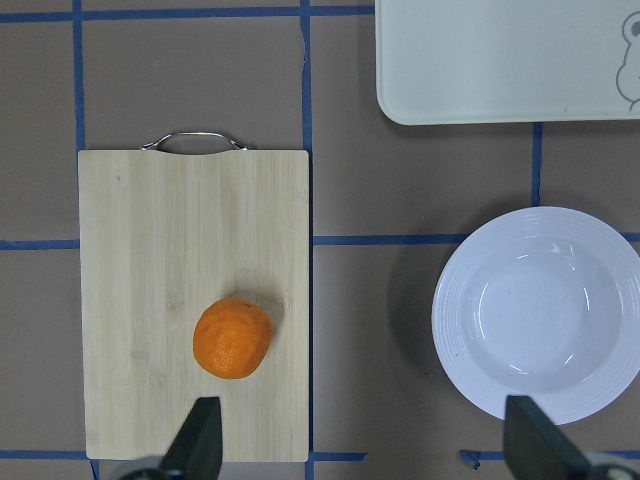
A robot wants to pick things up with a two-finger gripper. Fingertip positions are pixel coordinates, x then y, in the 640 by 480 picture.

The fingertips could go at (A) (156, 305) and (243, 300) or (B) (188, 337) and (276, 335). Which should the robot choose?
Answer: B

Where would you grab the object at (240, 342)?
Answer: [[196, 309], [269, 363]]

